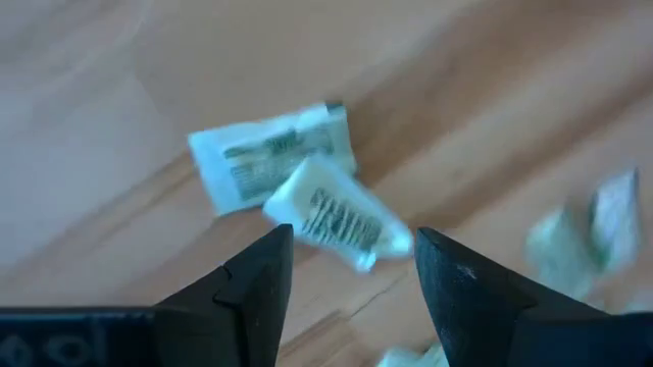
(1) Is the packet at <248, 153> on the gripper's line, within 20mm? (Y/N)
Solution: N
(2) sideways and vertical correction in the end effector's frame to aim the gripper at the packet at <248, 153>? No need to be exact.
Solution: 4cm to the left, 2cm up
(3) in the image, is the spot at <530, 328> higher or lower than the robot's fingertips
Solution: lower
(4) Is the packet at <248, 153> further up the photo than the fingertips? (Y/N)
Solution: Y
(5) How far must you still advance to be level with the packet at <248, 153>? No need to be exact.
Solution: 3cm
